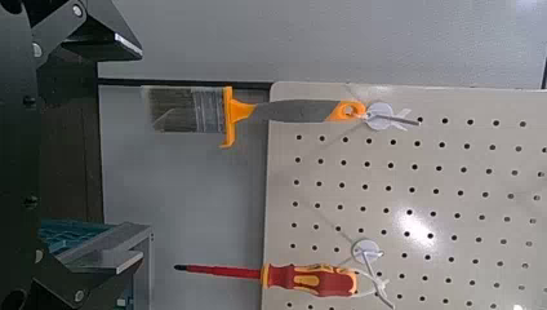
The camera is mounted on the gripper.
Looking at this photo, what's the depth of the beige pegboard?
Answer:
around 34.5 cm
